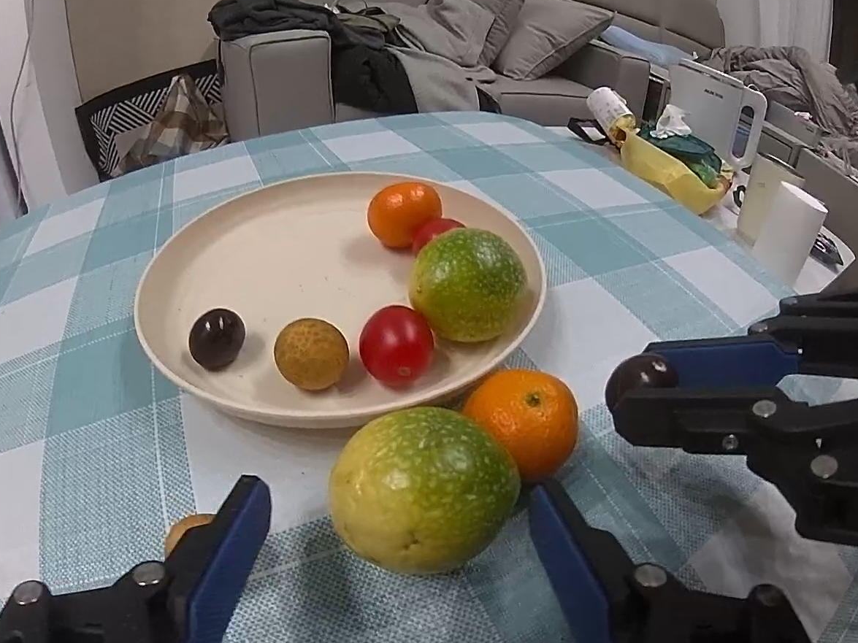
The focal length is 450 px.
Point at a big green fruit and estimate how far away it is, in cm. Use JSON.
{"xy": [423, 488], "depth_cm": 12.0}
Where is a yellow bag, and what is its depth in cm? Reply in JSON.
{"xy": [642, 159], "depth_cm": 60.7}
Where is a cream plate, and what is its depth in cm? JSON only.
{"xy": [285, 251], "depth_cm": 28.2}
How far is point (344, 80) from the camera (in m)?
1.016
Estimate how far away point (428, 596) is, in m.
0.144
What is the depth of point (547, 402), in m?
0.158
